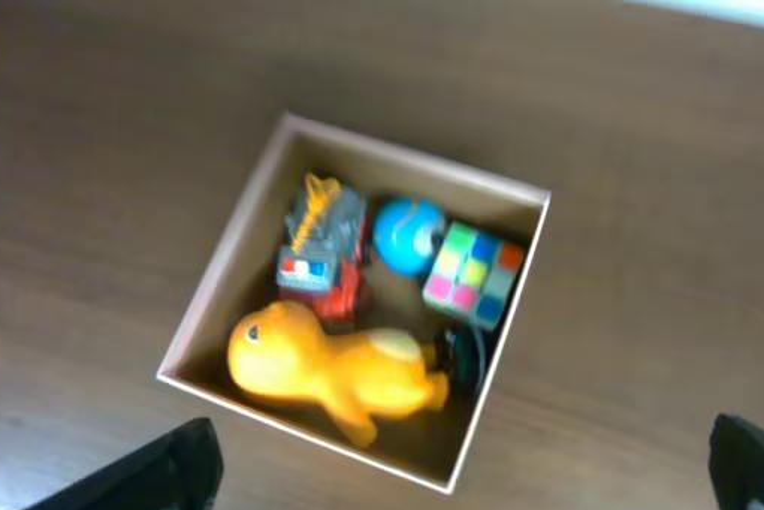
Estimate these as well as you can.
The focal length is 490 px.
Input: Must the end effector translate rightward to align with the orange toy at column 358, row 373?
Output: nope
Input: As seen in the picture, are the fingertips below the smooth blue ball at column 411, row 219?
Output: Yep.
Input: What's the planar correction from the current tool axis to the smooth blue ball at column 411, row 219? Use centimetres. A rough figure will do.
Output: Move the gripper 3cm left and 4cm down.
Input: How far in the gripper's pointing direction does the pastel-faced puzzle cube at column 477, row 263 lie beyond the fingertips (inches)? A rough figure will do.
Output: 9in forward.
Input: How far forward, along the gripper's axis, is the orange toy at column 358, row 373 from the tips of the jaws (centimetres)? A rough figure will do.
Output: About 18cm along the axis.
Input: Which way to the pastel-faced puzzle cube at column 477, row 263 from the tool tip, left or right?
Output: Right, I think.
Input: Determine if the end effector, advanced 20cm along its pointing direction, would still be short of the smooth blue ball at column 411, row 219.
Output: yep
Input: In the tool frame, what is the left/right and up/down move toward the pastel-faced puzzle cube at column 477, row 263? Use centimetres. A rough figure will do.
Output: Go 2cm right and 7cm down.
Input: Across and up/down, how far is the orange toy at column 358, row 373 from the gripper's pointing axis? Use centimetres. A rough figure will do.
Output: Move the gripper 6cm left and 12cm down.
